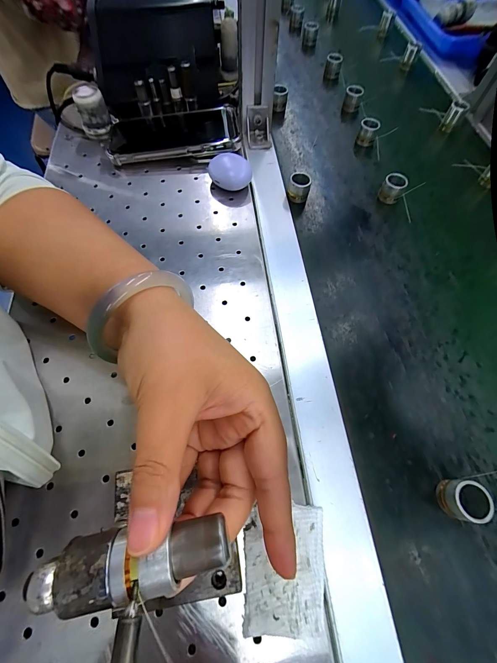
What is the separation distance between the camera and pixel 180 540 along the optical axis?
11.5 cm

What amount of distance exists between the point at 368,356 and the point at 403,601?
0.551ft

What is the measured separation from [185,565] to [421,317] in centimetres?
27.5

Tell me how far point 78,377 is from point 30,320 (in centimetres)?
8.9

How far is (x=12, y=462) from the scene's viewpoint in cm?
13.4

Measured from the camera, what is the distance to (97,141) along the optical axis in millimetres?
362

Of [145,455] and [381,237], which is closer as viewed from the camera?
[145,455]

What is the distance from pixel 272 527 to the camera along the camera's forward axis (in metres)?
0.136

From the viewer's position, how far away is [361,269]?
0.964ft

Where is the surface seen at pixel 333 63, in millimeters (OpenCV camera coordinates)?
(126, -396, 418)

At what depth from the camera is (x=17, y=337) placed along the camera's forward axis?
0.224 meters

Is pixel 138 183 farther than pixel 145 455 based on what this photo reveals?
Yes

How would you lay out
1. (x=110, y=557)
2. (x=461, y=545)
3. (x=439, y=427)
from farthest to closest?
(x=439, y=427) > (x=461, y=545) > (x=110, y=557)

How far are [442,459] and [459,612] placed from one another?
90 millimetres

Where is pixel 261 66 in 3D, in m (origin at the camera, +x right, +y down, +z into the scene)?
(0.014, -0.290, 0.310)

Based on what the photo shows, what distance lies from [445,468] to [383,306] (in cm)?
14.4

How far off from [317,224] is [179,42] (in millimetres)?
315

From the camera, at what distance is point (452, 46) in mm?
456

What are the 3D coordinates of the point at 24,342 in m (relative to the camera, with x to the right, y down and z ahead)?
(-0.184, 0.009, 0.233)

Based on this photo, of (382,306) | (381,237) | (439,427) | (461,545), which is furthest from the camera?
(381,237)

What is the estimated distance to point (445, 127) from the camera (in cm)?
38.8

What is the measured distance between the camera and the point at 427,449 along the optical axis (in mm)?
222

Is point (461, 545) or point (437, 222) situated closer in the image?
point (461, 545)
